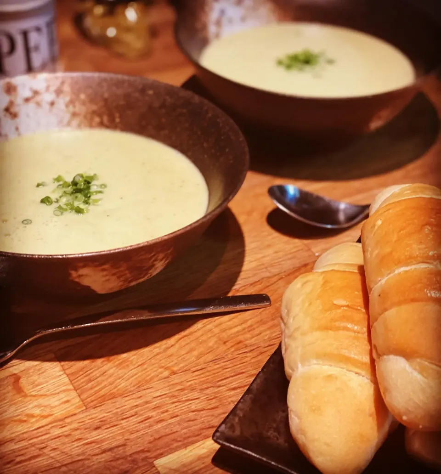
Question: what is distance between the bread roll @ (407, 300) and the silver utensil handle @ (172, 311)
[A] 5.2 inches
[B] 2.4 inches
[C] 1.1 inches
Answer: [A] 5.2 inches

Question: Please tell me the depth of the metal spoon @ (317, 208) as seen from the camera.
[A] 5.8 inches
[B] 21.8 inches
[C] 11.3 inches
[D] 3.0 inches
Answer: [B] 21.8 inches

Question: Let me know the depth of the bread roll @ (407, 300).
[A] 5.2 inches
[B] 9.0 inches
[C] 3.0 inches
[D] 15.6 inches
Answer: [D] 15.6 inches

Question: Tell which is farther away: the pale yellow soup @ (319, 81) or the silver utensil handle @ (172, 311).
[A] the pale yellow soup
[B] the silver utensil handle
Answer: [A] the pale yellow soup

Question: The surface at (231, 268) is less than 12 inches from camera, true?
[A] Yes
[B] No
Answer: [B] No

